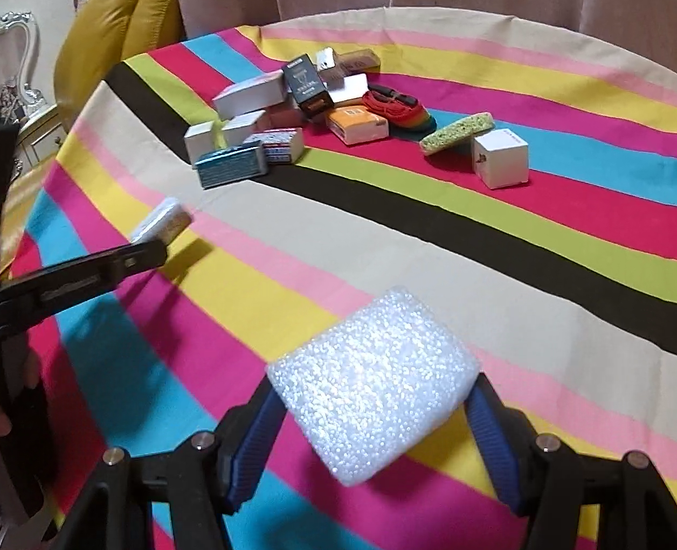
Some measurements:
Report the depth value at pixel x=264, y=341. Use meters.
0.159 meters
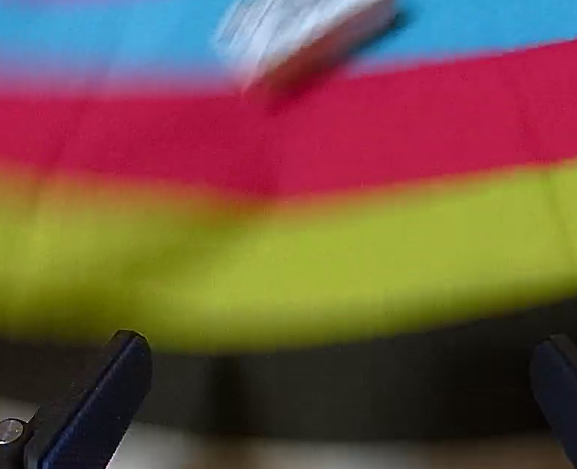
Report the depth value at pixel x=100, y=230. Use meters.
0.145 meters
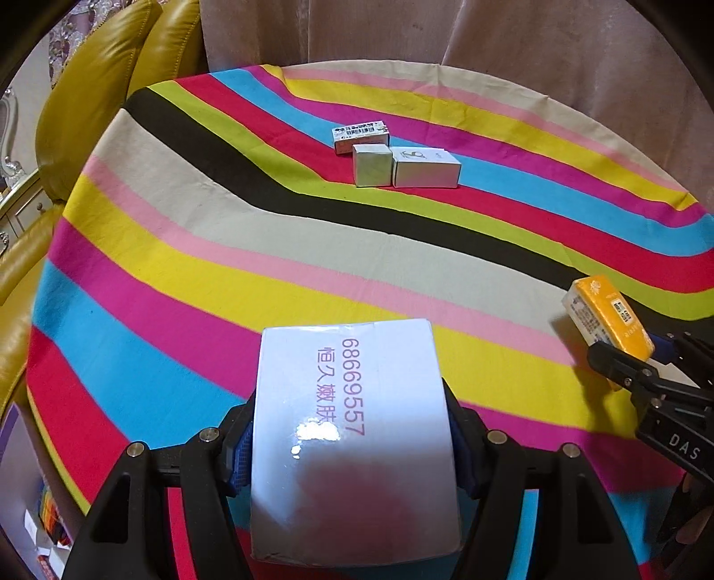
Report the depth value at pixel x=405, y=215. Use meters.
0.223 meters
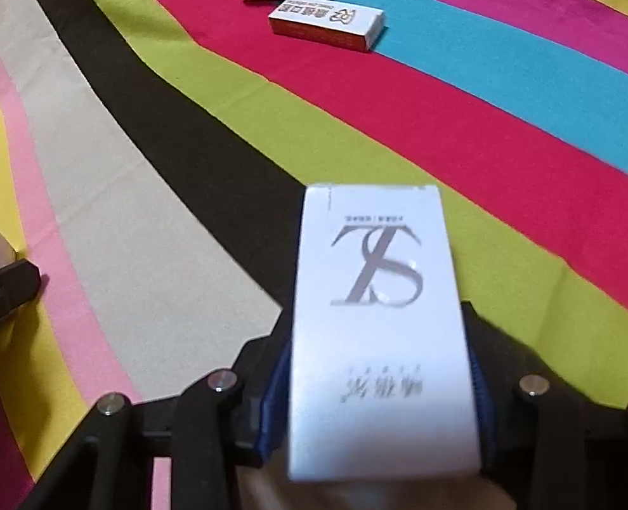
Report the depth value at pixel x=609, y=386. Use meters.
0.093 meters
